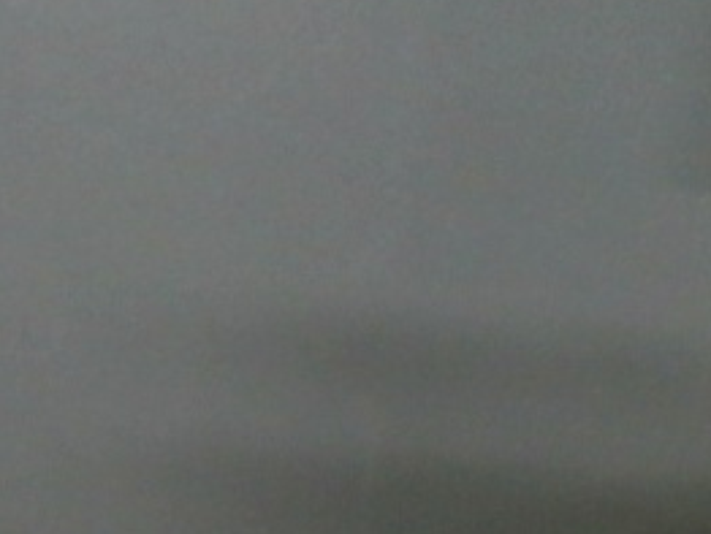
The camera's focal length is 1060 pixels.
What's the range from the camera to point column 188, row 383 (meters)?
0.549 metres
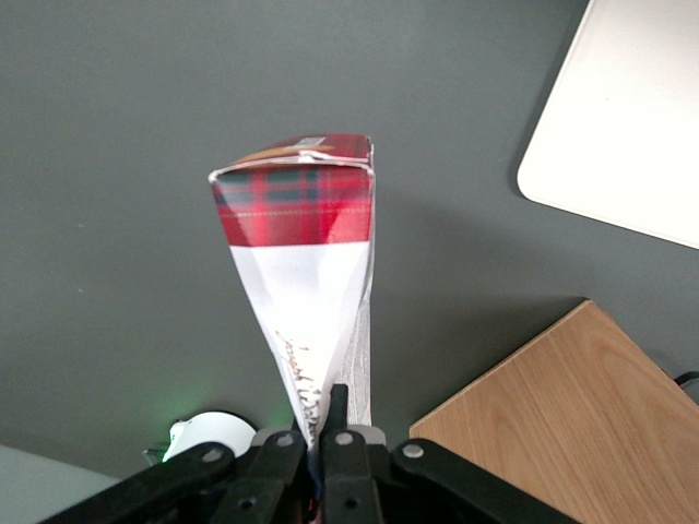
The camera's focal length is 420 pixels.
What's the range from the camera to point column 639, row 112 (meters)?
0.498 metres
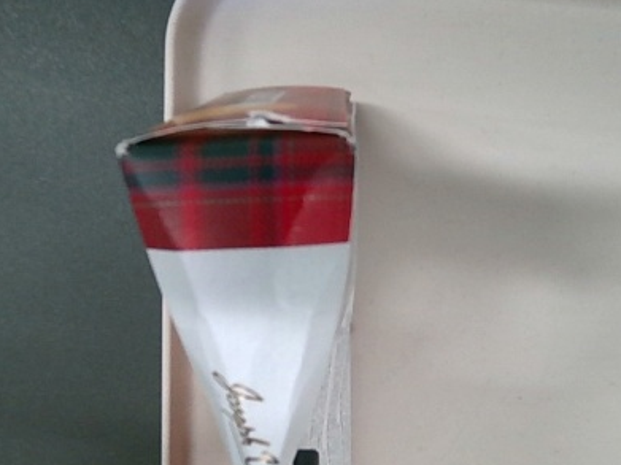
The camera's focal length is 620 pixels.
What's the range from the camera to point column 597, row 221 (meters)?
0.225 metres
